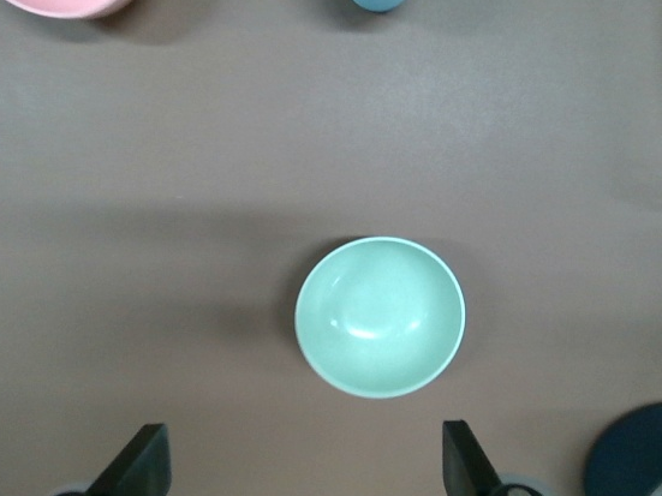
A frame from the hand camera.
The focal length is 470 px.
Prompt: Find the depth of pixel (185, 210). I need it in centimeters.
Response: 40.5 centimeters

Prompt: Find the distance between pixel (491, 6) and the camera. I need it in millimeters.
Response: 365 millimeters

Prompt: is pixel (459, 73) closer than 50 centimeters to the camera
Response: yep

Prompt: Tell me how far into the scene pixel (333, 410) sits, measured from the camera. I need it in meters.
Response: 0.441 meters

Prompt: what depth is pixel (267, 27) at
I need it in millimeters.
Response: 373 millimeters

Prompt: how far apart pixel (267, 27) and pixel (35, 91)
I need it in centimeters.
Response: 20.0 centimeters

